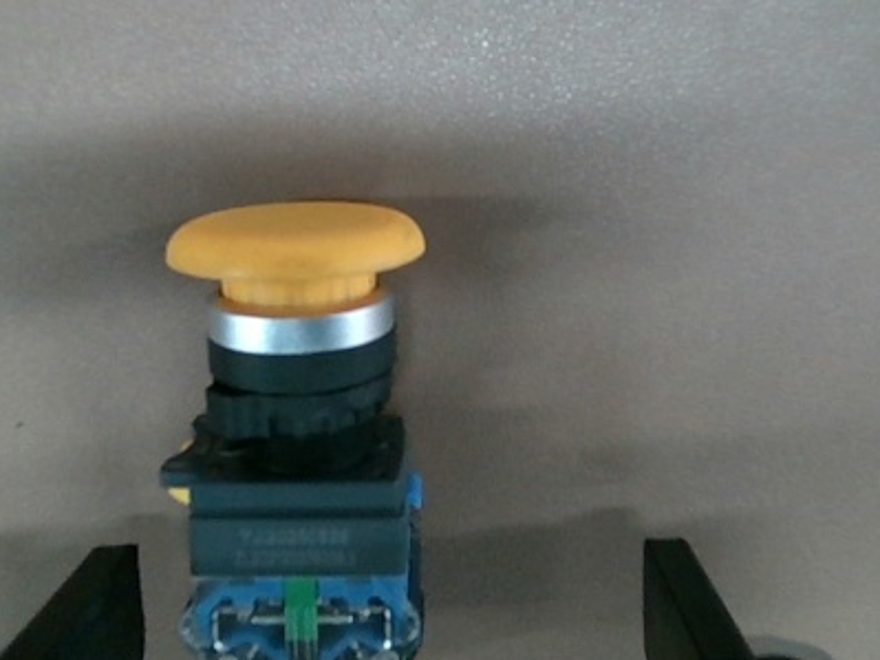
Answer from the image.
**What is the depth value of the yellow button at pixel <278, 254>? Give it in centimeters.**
The depth is 13.0 centimeters.

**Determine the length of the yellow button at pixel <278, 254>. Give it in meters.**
Approximately 0.039 meters.

